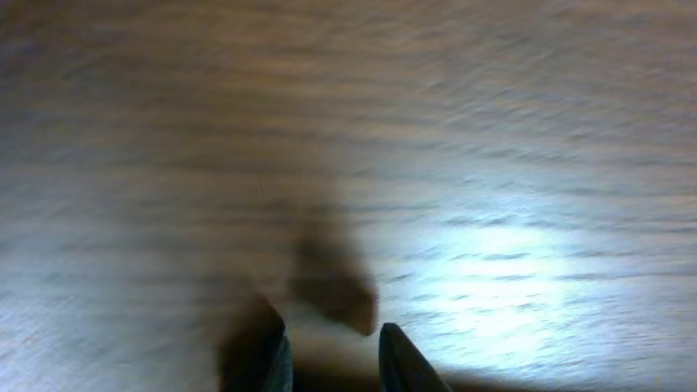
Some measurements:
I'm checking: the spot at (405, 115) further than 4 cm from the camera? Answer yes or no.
yes

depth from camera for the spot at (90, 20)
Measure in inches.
roughly 2.4 in

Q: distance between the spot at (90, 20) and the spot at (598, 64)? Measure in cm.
roughly 9.2 cm

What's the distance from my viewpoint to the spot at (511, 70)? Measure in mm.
roughly 78 mm

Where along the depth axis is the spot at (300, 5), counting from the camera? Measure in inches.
roughly 2.6 in

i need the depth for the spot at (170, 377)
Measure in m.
roughly 0.094 m

